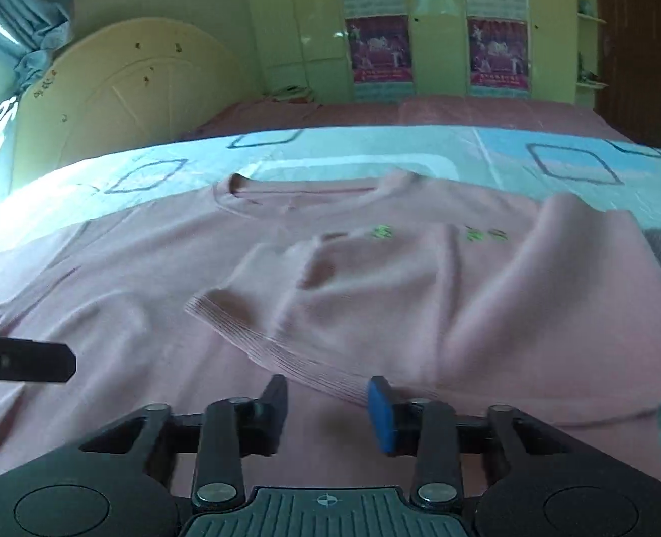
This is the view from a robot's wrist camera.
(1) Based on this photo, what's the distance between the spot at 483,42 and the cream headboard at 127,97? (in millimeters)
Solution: 2026
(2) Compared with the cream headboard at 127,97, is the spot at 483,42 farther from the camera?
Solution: Yes.
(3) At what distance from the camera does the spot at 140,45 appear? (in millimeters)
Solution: 1187
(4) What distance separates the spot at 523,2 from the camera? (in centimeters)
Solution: 166.1
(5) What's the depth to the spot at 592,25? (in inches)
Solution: 71.3
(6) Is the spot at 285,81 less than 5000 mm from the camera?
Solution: Yes.
